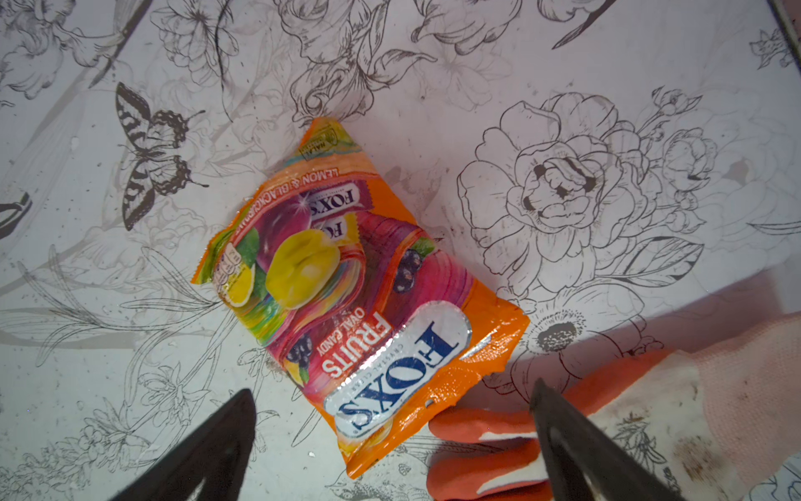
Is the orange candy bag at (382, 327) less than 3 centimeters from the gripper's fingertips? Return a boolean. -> False
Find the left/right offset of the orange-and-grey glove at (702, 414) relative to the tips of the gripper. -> 15.6 centimeters to the right or so.
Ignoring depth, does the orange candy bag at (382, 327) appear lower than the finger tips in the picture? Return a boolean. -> False.
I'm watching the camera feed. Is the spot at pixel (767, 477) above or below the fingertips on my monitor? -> In the image, the spot at pixel (767, 477) is below the fingertips.
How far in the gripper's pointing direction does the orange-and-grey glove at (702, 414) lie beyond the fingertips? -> Looks like 2.7 centimeters.
